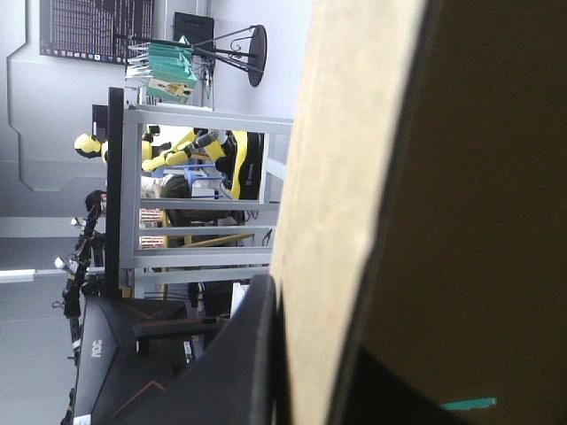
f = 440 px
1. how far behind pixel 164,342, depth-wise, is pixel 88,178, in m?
3.33
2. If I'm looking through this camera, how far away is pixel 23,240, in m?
4.78
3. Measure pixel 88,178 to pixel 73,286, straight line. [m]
3.25
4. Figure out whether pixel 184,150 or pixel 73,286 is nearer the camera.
pixel 73,286
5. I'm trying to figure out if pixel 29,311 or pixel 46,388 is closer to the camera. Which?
pixel 46,388
